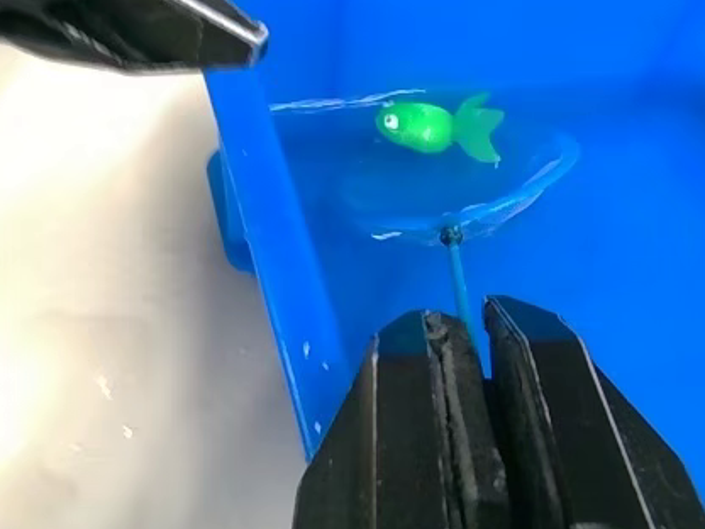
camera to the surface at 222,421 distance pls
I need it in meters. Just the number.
0.175
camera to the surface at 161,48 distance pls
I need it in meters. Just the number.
0.108
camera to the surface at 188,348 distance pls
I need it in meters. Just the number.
0.185
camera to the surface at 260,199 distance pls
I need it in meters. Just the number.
0.129
